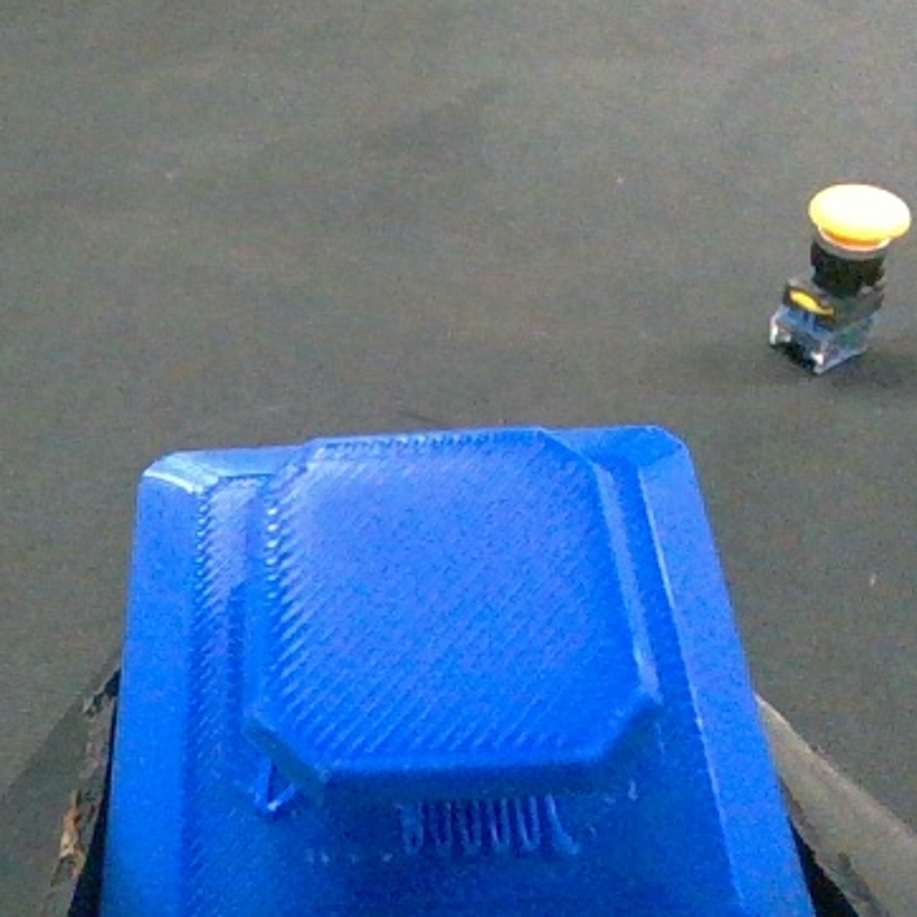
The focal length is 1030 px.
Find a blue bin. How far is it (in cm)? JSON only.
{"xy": [442, 761], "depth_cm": 6.1}
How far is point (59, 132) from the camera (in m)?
0.733
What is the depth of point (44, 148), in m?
0.717
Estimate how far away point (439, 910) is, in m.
0.064
